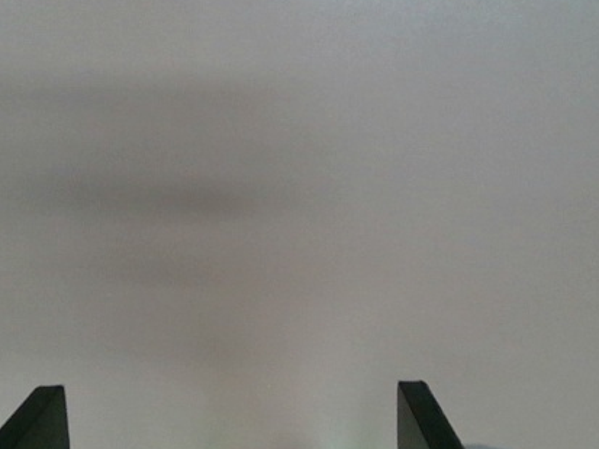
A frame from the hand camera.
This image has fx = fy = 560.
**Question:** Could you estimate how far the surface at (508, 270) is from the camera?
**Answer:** 61.6 centimeters

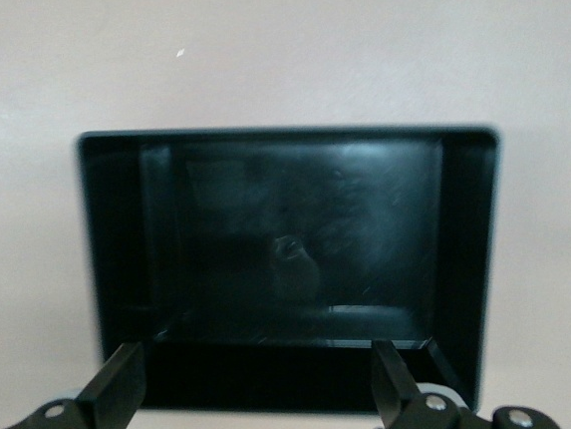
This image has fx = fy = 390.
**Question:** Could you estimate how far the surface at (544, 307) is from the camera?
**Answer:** 39.8 centimeters

